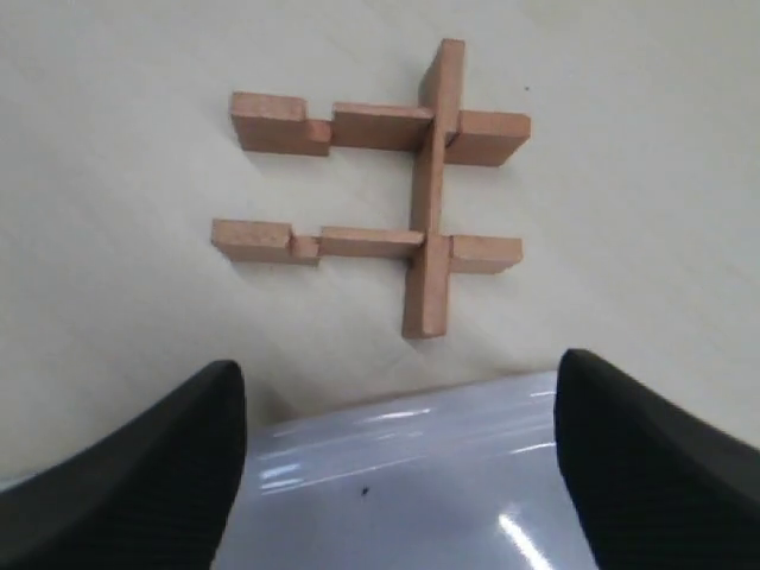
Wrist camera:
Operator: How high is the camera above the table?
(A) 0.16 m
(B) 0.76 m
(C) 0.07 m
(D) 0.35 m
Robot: (A)
